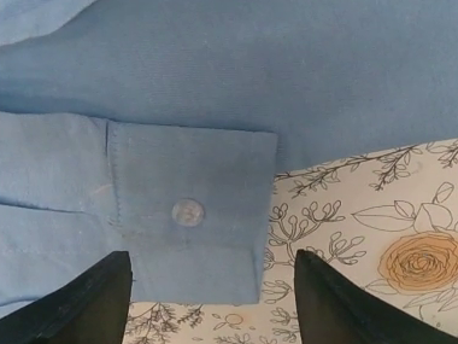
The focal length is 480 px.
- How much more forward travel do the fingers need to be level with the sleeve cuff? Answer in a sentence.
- Measured along the approach axis, the fingertips are short of the sleeve cuff by 1.6 in.
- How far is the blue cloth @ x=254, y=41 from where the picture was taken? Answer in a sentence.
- The estimated depth of the blue cloth @ x=254, y=41 from the camera is 5.8 in.
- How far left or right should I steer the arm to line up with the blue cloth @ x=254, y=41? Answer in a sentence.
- For the fingers to line up with the blue cloth @ x=254, y=41, the hand should shift 0.5 in to the right.
